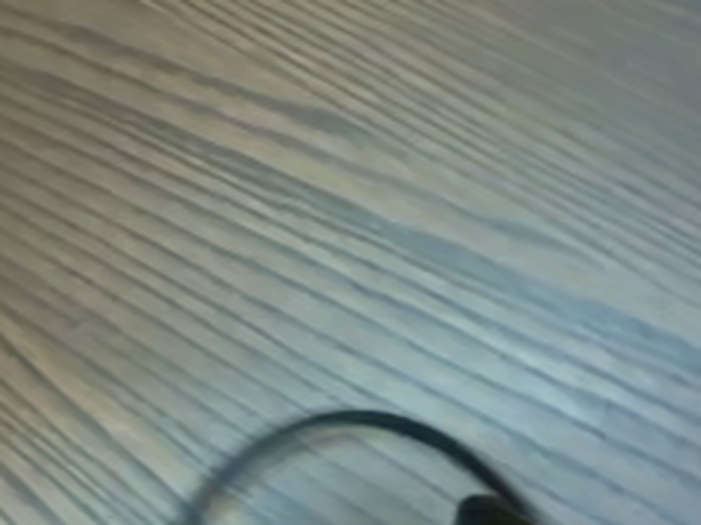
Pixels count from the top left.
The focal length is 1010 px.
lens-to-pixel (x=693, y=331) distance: 0.320 m
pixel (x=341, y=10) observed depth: 0.348 m
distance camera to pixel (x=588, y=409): 0.316 m
